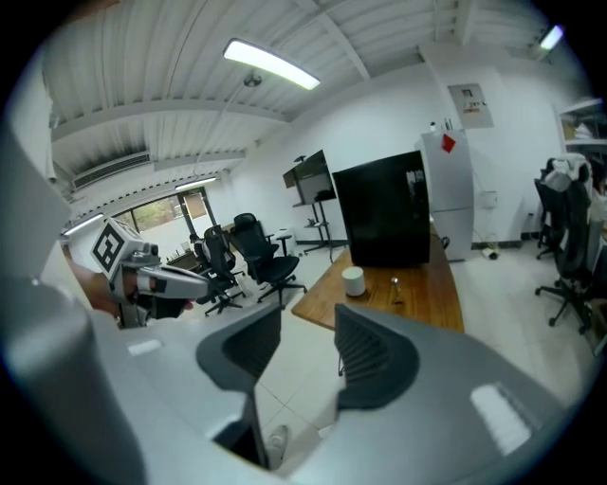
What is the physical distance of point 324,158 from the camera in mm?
1737

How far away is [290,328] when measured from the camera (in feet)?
4.15

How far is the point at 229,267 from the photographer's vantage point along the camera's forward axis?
2.36 m

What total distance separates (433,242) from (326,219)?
7.212 ft

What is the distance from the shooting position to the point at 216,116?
66.86 inches

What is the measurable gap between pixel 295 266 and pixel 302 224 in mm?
1740

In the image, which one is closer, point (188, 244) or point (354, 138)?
point (354, 138)

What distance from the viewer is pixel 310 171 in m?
2.06

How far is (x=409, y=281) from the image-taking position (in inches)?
19.08

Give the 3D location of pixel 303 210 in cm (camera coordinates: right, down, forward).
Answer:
(-4.5, -58.9, 308.8)

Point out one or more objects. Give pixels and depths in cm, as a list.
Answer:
- spoon (396,287): 48.3 cm

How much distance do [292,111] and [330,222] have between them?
2378 millimetres

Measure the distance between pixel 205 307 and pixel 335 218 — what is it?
2774mm

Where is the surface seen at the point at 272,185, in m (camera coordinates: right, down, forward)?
(-0.803, -1.301, 3.369)

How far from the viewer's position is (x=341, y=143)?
6.605ft

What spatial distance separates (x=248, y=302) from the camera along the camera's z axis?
6.020 ft

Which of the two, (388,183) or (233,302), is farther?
(233,302)

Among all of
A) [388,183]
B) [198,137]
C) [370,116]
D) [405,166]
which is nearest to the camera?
[405,166]
